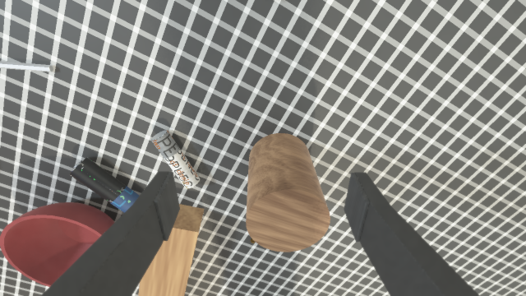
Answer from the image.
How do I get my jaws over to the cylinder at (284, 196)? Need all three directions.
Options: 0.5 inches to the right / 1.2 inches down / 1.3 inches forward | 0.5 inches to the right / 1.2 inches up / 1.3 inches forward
0.5 inches to the right / 1.2 inches down / 1.3 inches forward
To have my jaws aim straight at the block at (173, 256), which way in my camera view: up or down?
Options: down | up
down
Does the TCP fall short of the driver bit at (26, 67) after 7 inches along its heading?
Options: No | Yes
No
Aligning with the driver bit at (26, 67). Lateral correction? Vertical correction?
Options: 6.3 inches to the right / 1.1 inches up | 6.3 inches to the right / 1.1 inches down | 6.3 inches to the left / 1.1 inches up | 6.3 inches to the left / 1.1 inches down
6.3 inches to the left / 1.1 inches up
